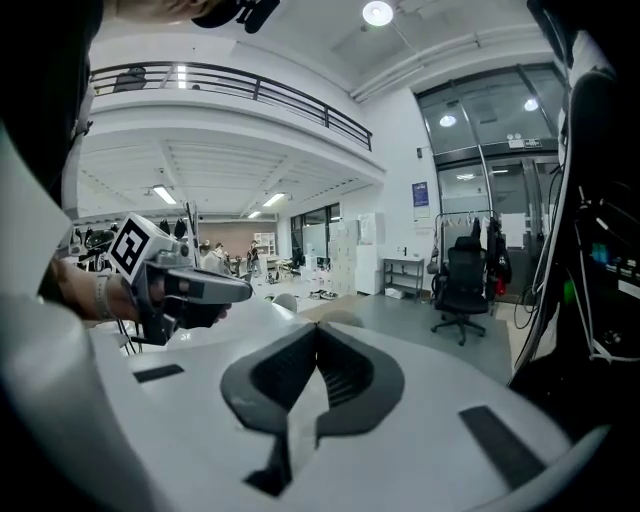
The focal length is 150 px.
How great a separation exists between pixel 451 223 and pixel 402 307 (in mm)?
1709

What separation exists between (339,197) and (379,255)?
6.926 feet

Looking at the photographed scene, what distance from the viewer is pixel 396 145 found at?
269.6cm

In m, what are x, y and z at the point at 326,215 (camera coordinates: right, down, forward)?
(0.176, -1.104, 4.752)

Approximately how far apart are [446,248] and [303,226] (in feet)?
13.78

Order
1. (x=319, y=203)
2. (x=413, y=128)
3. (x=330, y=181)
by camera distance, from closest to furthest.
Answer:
(x=413, y=128) < (x=330, y=181) < (x=319, y=203)

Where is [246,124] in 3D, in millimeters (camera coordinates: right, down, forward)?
(-829, -1397, 1285)

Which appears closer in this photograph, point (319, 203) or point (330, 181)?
point (330, 181)

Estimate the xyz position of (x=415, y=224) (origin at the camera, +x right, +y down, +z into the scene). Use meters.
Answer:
(1.832, -0.492, 2.624)

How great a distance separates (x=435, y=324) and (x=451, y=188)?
2407mm

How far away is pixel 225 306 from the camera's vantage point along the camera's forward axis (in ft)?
0.57

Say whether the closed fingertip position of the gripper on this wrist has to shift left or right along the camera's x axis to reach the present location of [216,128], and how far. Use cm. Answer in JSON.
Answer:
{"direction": "left", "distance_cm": 107.6}

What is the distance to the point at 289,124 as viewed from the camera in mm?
1544

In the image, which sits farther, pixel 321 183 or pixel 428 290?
pixel 321 183

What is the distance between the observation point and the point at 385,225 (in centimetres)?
311.7

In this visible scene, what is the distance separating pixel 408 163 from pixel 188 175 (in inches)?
169.57

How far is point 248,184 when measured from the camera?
125.55 inches

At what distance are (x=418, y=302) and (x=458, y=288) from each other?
1.03m

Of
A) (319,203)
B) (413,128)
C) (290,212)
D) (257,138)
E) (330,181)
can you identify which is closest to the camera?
(257,138)

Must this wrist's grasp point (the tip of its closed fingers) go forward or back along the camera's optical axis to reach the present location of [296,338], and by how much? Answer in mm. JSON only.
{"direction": "back", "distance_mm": 23}

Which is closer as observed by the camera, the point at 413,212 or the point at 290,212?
the point at 413,212

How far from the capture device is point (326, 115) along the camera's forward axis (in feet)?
7.45

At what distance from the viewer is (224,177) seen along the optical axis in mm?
2576

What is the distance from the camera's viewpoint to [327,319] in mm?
751

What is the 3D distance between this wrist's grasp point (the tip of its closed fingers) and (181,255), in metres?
0.20

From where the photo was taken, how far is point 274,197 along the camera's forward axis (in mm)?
3540

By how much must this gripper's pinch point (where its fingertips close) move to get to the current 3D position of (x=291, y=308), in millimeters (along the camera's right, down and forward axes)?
(-179, 318, 798)
